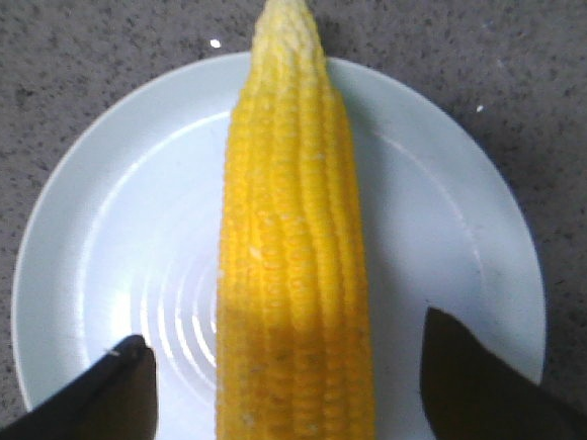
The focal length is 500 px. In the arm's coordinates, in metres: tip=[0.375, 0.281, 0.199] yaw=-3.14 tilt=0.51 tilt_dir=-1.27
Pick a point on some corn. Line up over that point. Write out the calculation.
Corn: pixel (296, 412)
Where the gripper would land: (307, 356)
Gap right in the image: about -0.004 m
Gap up in the image: about -0.015 m
Image right, in the arm's axes = (cos(yaw), sin(yaw)) = (cos(-3.14), sin(-3.14)) = (-1.000, -0.002)
Image up, in the arm's axes = (-sin(yaw), cos(yaw)) = (0.002, -1.000)
Move = gap right * image right + gap up * image up = -0.004 * (-1.000, -0.002) + (-0.015) * (0.002, -1.000) = (0.004, 0.015) m
New position = tip + move = (0.375, 0.281) + (0.004, 0.015) = (0.379, 0.296) m
Length of the move = sqrt(0.004^2 + 0.015^2) = 0.016 m
Lined up to begin with (within 0.02 m)? 0.016 < 0.02, so yes
